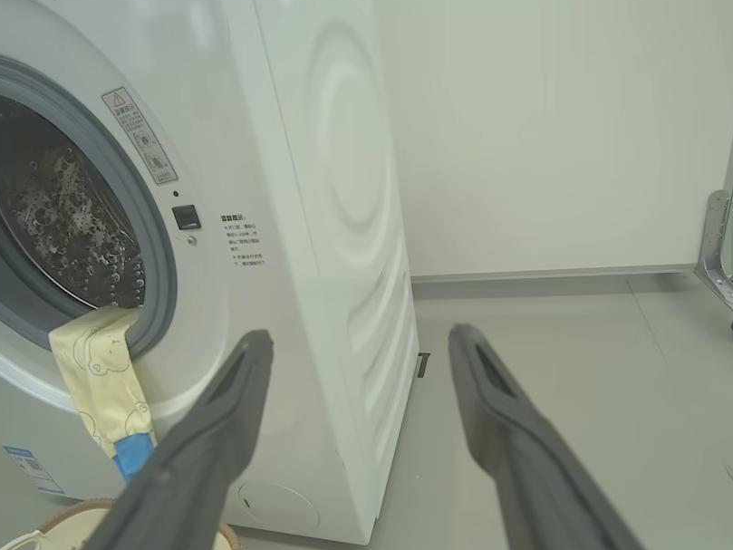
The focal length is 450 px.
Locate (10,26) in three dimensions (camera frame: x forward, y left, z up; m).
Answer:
(0.356, 0.296, 0.207)

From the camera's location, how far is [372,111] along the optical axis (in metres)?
0.605

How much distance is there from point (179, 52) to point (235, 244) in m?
0.152

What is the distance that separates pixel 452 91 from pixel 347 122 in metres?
0.467

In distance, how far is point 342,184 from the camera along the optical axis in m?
0.502

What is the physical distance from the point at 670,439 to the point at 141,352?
759 mm

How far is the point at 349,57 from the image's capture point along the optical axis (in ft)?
1.705

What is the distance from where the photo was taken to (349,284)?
1.719 feet

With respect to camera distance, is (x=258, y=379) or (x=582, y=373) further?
(x=582, y=373)

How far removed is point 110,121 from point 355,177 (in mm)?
265

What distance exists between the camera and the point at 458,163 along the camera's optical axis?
95.5cm

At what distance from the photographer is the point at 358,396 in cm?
54.1

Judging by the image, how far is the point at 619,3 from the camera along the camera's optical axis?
2.566 ft

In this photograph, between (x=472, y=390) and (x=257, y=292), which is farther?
(x=257, y=292)

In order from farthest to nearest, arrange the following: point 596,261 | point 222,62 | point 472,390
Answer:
point 596,261 → point 222,62 → point 472,390

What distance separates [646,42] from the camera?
31.56 inches

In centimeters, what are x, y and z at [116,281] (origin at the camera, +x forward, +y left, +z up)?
(60.3, 34.2, -0.9)

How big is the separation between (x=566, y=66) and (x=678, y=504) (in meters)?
0.750

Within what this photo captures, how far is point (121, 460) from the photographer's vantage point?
1.711 ft

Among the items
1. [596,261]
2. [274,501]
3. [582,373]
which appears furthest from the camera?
[596,261]

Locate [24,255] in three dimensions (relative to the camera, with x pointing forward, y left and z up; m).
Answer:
(0.593, 0.467, 0.026)

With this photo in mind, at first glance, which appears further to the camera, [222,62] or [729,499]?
[729,499]

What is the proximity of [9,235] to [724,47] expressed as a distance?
1.202m
